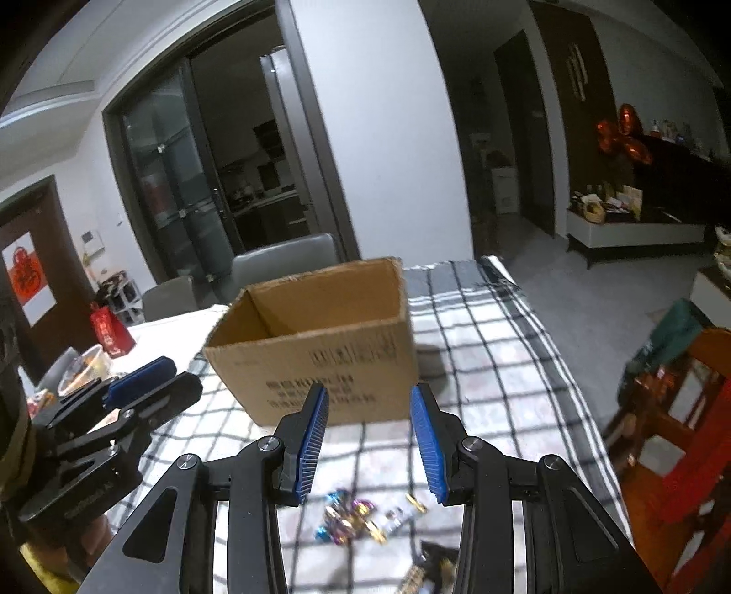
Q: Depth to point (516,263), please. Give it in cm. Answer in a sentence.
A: The range from the camera to point (516,263) is 202.6 centimetres.
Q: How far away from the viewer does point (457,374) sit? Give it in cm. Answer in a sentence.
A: From the viewpoint of this photo, point (457,374) is 37.0 centimetres away.
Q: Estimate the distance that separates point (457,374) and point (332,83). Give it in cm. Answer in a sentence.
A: The straight-line distance between point (457,374) and point (332,83) is 135.3 centimetres.
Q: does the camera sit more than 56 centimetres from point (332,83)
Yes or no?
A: Yes.
